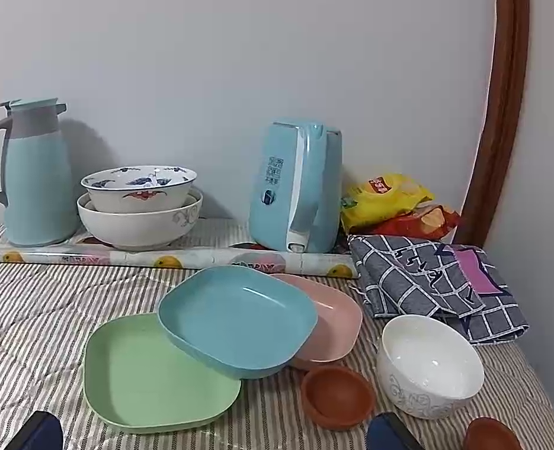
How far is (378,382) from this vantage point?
358 mm

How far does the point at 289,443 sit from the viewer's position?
273mm

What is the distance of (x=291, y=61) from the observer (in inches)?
23.75

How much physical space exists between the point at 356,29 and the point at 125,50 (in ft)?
1.32

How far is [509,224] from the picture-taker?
665mm

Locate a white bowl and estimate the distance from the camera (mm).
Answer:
(429, 365), 364 mm

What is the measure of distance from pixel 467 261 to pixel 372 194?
0.20 m

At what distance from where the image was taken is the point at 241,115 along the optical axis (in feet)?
2.06

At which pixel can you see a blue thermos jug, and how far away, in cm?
(35,175), 46.6 cm

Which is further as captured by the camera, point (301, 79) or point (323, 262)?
point (301, 79)

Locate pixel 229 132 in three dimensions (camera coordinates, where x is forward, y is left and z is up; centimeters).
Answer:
(63.5, 7.9, 16.8)

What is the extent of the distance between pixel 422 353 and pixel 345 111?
452mm

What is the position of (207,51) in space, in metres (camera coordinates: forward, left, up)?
(0.572, 0.105, 0.306)

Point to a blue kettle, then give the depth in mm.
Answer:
[296,187], 516 mm

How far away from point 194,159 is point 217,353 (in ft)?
1.35

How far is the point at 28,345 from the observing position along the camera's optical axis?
31.7 cm

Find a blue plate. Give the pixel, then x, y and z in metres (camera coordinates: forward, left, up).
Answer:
[237,317], at (0.363, 0.040, -0.095)

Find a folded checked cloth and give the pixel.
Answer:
[435,279]

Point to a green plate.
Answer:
(157, 379)

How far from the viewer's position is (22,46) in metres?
0.49

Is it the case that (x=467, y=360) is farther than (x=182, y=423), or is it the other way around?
(x=467, y=360)

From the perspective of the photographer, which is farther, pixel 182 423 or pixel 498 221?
pixel 498 221

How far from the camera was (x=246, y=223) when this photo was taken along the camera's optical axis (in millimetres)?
671
